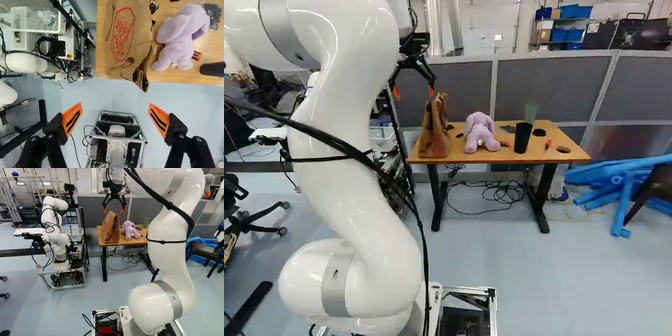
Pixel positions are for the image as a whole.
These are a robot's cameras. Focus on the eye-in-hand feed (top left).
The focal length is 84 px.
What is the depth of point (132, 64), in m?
0.256
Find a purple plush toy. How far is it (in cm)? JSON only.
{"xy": [176, 35], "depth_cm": 36.8}
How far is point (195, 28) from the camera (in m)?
0.337
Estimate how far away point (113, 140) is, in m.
0.754
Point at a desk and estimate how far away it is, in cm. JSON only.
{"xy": [101, 35], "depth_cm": 49.2}
